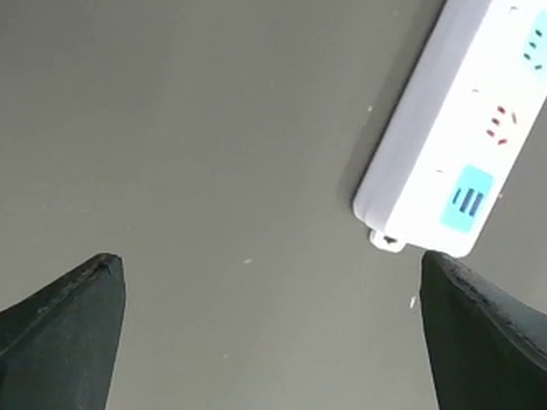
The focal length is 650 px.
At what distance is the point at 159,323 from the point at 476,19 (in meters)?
0.199

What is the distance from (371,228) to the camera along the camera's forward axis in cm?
34.6

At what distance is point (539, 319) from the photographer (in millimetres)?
101

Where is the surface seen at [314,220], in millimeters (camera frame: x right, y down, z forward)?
(20, 7, 317)

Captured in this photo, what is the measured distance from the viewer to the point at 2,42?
0.654 ft

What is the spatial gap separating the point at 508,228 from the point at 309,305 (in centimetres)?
17.4

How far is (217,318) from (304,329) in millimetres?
62

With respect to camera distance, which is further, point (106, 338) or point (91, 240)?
point (91, 240)

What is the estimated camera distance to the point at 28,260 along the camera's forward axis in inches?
9.22

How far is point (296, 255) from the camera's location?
319mm

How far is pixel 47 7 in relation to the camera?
0.667 ft

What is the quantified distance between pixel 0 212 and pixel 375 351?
0.250 meters

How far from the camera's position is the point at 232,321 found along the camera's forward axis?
310mm

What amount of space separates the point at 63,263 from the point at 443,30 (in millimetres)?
204

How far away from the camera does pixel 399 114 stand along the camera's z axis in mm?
314

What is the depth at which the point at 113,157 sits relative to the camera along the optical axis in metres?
0.238

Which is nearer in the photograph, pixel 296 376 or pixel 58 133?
pixel 58 133

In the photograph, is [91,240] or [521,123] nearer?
[91,240]

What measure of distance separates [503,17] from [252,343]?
197 millimetres

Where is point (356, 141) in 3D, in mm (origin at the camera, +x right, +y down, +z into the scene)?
(40, -31, 313)

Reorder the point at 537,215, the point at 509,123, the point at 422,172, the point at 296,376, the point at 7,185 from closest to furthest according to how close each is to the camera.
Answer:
the point at 7,185 → the point at 422,172 → the point at 509,123 → the point at 296,376 → the point at 537,215

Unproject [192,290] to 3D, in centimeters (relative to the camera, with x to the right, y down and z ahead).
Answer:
(-3.6, 3.8, 28.7)

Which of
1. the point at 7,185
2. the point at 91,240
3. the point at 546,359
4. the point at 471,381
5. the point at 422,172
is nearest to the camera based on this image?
the point at 546,359
